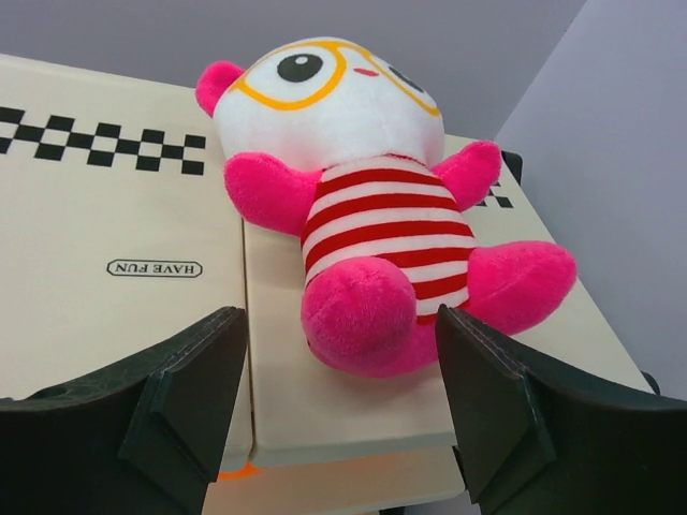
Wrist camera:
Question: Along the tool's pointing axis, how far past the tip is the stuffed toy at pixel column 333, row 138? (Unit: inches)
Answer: 2.8

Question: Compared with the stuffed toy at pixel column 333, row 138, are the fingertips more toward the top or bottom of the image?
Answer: bottom

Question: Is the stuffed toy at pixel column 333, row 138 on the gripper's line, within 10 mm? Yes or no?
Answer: no

